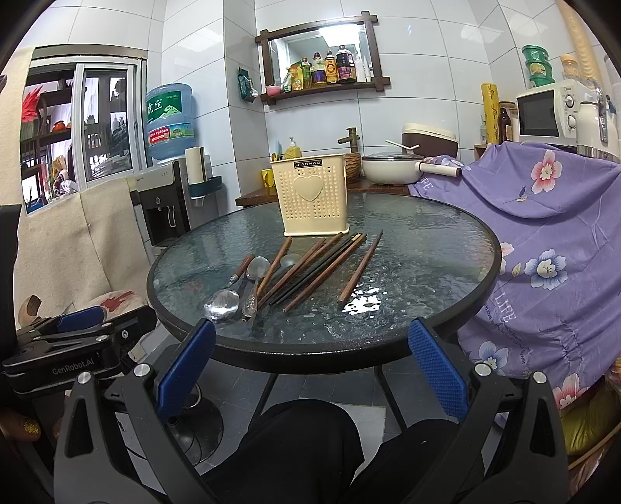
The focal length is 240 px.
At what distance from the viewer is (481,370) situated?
59 mm

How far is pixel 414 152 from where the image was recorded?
37.87 inches

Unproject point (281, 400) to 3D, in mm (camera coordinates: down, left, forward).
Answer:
(628, 122, 845)

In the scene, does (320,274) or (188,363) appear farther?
(320,274)

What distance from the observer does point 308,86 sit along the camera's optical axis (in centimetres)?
114.2

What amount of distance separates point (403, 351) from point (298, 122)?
4.718ft

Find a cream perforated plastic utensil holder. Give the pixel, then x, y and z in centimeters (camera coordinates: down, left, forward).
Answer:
(313, 196), at (-10.2, -0.5, 44.9)

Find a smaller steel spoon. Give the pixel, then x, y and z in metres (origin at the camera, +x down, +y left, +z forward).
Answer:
(255, 271), at (0.031, 0.080, 0.343)

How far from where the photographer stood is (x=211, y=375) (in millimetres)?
985

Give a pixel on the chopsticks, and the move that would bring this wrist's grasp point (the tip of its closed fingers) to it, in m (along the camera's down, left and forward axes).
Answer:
[318, 267], offset (-0.011, -0.010, 0.218)

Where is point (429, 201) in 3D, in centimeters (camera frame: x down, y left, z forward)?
(-15.2, -37.2, 67.0)

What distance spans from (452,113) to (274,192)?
113.6cm

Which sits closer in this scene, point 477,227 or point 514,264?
point 477,227

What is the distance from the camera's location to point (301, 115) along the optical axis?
1.299 m

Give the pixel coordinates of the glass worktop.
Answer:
(427,248)

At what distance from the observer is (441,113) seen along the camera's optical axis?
106.8cm

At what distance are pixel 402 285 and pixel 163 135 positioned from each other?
1167 mm

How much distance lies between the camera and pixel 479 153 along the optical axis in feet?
3.451

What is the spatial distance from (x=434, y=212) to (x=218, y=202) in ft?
3.529

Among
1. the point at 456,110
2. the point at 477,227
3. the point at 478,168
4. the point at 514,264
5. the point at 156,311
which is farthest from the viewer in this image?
the point at 456,110

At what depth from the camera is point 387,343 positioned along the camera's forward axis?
195 mm
